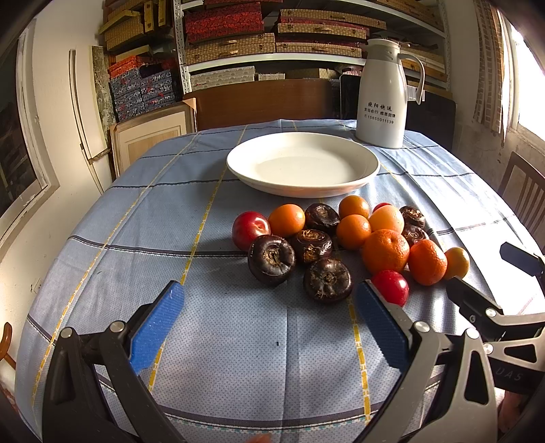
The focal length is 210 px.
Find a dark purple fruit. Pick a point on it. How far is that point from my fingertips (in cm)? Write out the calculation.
Where the fingertips would meet: at (269, 278), depth ≈ 13.1 cm
Dark purple fruit: at (271, 257), depth ≈ 18.3 cm
Forward = object depth − fingertip depth = 18.3 − 13.1 = 5.2 cm
Right of the fingertips ≈ 0.2 cm
Down from the fingertips ≈ -0.5 cm
Total distance = √(forward² + right² + down²) = √(5.2² + 0.2² + (-0.5)²) = 5.2 cm
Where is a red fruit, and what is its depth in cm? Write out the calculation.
Pixel: (250, 225)
Opposite edges: (233, 241), (264, 216)
Size in pixels = √((264 − 233)² + (241 − 216)²) = 40 px
Physical size ≈ 4.1 cm
Distance = focal length × physical size ÷ size in pixels = 210 × 4.1 ÷ 40 = 21.5 cm
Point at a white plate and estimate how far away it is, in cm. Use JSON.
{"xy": [301, 165], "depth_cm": 36.4}
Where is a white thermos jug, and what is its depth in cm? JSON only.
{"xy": [383, 99], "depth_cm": 38.8}
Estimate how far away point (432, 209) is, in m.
0.253
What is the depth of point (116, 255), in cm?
22.3
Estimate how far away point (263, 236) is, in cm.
19.0
